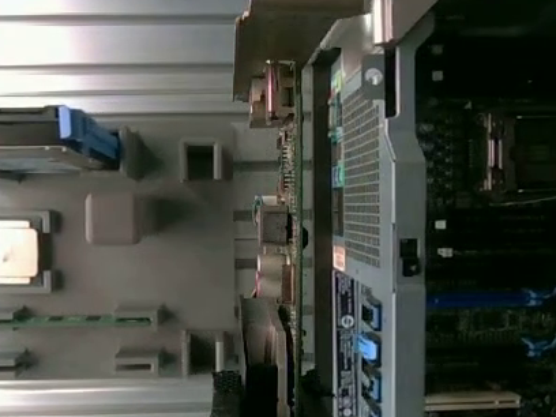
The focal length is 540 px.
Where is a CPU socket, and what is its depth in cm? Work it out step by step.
Pixel: (538, 157)
Edge pixels: (535, 106), (538, 197)
Size in pixels = √((538 − 535)² + (197 − 106)²) = 91 px
True size ≈ 7.3 cm
Depth = focal length × true size / size in pixels = 540 × 7.3 / 91 = 43.3 cm
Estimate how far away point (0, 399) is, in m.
0.443
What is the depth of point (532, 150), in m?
0.425
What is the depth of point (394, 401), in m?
0.279
